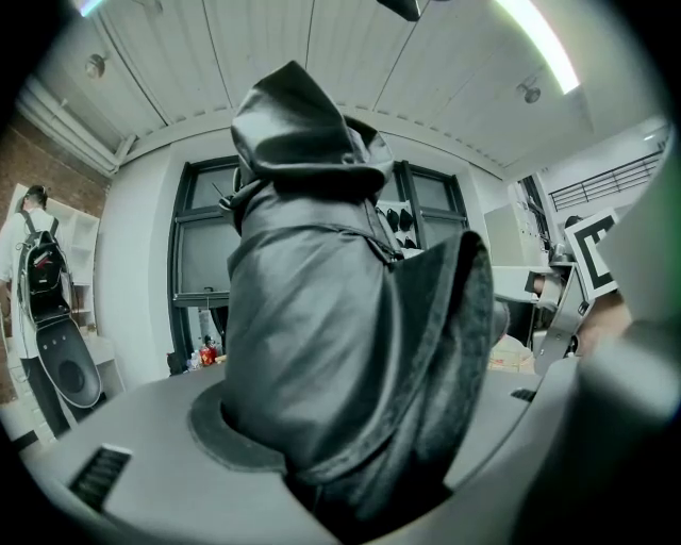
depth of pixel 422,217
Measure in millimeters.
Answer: Estimated at 1659mm.
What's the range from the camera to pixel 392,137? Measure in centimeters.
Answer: Pixel 392,137 sits about 136.3cm away.
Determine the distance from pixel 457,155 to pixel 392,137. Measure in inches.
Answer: 40.0in
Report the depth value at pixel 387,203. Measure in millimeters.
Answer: 1647mm from the camera.
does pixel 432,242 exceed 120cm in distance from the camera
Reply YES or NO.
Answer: YES
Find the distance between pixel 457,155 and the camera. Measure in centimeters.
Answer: Depth: 155.0cm.
